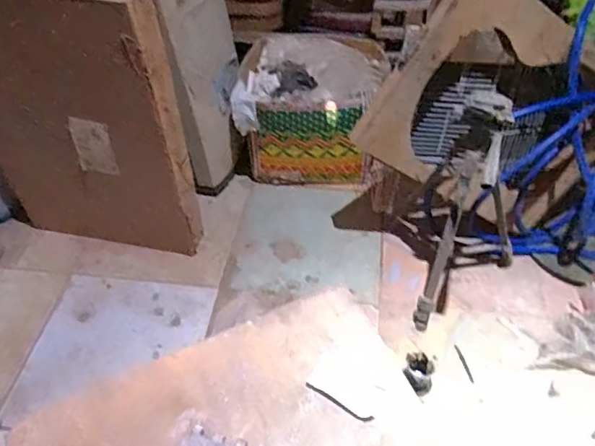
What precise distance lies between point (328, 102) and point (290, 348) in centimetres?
75.7

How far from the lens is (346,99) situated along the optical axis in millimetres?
1304

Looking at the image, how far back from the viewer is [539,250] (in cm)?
133.8

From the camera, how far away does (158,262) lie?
53.09 inches

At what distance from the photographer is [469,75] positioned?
1134 millimetres

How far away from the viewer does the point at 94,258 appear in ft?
4.399

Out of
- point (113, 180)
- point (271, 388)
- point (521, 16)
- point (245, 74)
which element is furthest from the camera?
point (245, 74)

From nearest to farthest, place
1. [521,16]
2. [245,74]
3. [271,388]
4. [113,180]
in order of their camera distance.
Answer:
[271,388], [521,16], [113,180], [245,74]

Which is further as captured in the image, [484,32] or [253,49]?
[253,49]

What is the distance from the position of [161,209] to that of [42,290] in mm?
348

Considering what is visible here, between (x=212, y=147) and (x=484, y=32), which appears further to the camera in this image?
(x=212, y=147)

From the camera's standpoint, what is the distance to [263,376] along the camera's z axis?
70.7cm

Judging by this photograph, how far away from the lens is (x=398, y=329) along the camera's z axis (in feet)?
3.911

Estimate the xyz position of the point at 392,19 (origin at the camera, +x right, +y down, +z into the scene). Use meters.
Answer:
(0.270, -0.578, 1.458)

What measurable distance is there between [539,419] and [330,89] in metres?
0.900

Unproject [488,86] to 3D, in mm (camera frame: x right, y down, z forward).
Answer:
(428, -305, 1147)

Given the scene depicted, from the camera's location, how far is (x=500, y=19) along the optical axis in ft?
3.489

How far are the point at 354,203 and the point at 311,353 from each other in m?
0.778

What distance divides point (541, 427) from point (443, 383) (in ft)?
0.677

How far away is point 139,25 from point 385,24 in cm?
79.9

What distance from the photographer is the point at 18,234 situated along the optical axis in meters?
1.387

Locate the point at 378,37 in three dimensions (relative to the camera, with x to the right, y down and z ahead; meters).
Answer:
(0.235, -0.535, 1.481)
